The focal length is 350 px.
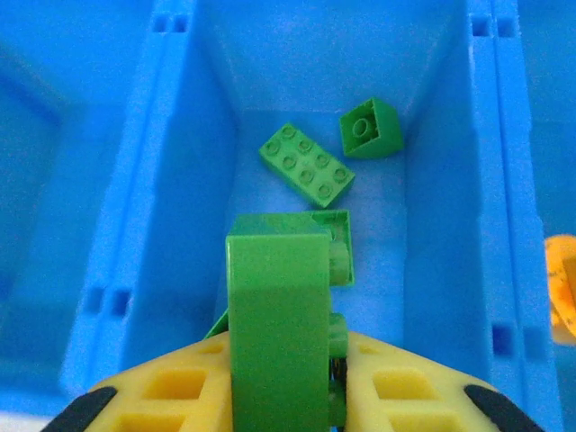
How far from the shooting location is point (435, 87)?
0.199m

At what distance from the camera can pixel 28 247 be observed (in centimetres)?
26.8

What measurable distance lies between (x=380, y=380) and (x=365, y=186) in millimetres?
197

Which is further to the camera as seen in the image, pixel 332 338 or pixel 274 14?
pixel 274 14

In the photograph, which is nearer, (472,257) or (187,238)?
(472,257)

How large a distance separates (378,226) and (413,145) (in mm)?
59

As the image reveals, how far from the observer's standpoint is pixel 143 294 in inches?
5.85

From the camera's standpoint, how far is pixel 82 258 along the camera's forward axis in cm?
26.2

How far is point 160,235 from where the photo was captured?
0.527 feet

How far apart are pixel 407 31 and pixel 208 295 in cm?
19.2

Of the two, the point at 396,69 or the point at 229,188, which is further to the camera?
the point at 229,188

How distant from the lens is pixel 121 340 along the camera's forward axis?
135 millimetres

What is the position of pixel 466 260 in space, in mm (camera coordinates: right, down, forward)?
(75, 18, 144)

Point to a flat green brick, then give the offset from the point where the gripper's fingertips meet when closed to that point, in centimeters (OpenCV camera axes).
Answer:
(306,164), offset (1.4, -7.2, 15.2)

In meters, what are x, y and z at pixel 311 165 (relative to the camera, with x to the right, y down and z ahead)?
(0.019, -0.036, 0.245)

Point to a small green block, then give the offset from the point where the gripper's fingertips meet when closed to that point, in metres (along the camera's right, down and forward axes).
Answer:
[369,126], offset (0.058, -0.098, 0.151)

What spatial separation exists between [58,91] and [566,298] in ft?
1.238

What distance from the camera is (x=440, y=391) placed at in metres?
0.062

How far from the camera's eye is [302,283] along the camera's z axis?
0.067 meters
